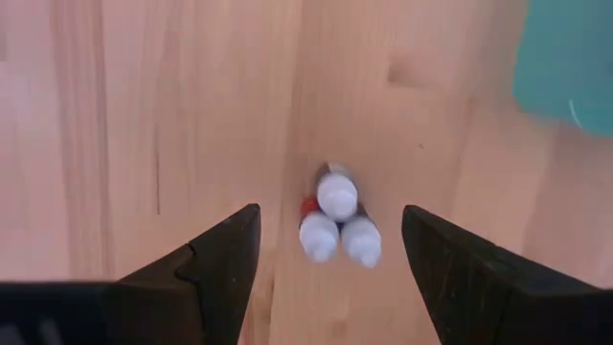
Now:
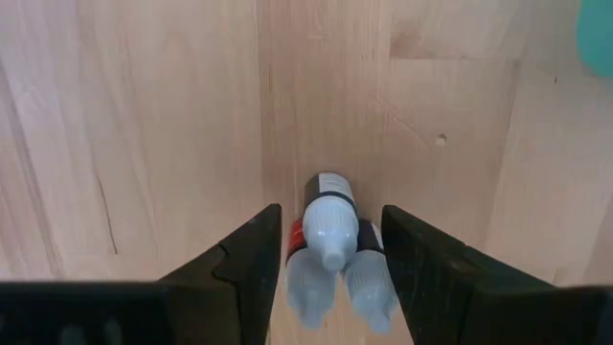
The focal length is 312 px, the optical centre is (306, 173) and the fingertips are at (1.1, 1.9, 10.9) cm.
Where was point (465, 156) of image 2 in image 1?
[435, 161]
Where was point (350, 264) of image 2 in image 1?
[349, 221]
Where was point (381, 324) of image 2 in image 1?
[370, 259]
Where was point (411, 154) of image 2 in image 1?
[397, 156]
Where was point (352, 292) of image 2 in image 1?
[350, 240]
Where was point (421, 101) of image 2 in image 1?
[407, 118]
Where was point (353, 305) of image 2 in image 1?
[350, 247]
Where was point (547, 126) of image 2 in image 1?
[491, 146]
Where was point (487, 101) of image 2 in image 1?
[451, 124]
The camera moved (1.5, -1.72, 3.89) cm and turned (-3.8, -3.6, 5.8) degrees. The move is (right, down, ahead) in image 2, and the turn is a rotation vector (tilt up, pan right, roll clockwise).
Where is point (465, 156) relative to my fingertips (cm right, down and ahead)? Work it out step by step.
Match in image 1: (435, 161)
Lens distortion: small
With the camera's turn undone = (435, 161) rotated by (3.8, 3.6, -5.8) degrees = (456, 125)
Shift in y = 125 - 156 = -31 px
Pixels from centre = 125 - 173 = -48 px
Depth = (focal length * move down - pixels from centre * move ahead) / shift = (312 * (-1.72) - (-48) * 3.89) / (-31) = (-536.64 - (-186.72)) / (-31) = -349.92 / (-31) = 11.3 cm
Right of the camera = (x - centre x) * depth / focal length = (465 - 306) * 11.3 / 312 = 5.8 cm
Down from the camera = (y - centre y) * depth / focal length = (156 - 173) * 11.3 / 312 = -0.6 cm
Offset = (right, down, depth) - fingertips = (5.8, -0.6, 11.3) - (1.1, 1.9, 10.9) = (4.7, -2.5, 0.4) cm
Between the fingers? no
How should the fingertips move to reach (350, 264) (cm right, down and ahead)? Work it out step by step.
Match in image 1: (349, 221)
Lens distortion: small
With the camera's turn undone = (349, 221) rotated by (3.8, 3.6, -5.8) degrees = (372, 195)
Shift in y = 195 - 264 = -69 px
Pixels from centre = 195 - 173 = 22 px
Depth = (focal length * move down - pixels from centre * move ahead) / shift = (312 * (-1.72) - 22 * 3.89) / (-69) = (-536.64 - 85.58) / (-69) = -622.22 / (-69) = 9.0 cm
Right of the camera = (x - centre x) * depth / focal length = (350 - 306) * 9.0 / 312 = 1.3 cm
Down from the camera = (y - centre y) * depth / focal length = (264 - 173) * 9.0 / 312 = 2.6 cm
Offset = (right, down, depth) - fingertips = (1.3, 2.6, 9.0) - (1.1, 1.9, 10.9) = (0.2, 0.7, -1.9) cm
Between the fingers? yes
